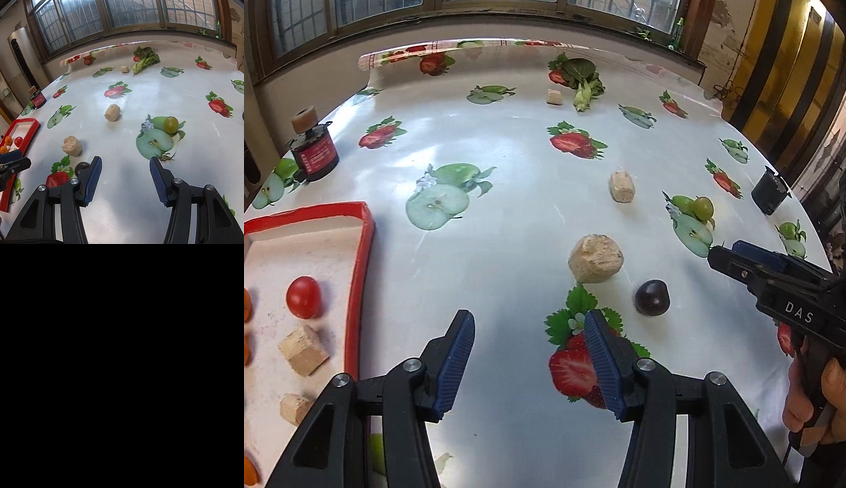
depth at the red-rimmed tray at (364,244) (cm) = 16
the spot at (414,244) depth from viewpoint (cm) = 19
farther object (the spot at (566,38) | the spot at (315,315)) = spot at (566,38)
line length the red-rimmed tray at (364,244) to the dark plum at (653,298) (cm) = 22
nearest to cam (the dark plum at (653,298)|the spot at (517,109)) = dark plum at (653,298)
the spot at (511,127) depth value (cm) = 31
